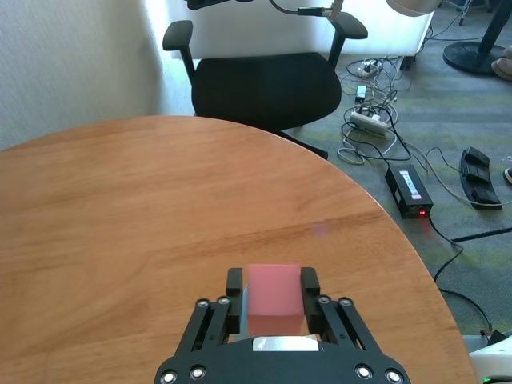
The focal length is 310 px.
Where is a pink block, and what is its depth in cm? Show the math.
Location: (276, 307)
Edge pixels: (248, 300), (301, 299)
Size in pixels = √((301 - 248)² + (300 - 299)²) = 53 px
True size ≈ 2.7 cm
Distance = focal length · true size / size in pixels = 310 · 2.7 / 53 = 15.8 cm
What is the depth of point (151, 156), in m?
0.388
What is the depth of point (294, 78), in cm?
115.4
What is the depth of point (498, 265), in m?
1.090
